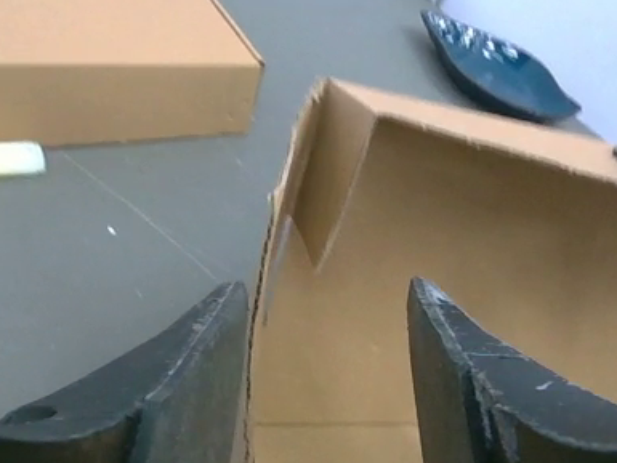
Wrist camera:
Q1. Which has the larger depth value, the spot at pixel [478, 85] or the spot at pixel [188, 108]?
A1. The spot at pixel [478, 85].

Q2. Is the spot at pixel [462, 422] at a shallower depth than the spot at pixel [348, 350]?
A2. Yes.

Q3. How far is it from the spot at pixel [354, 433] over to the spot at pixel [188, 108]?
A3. 257 mm.

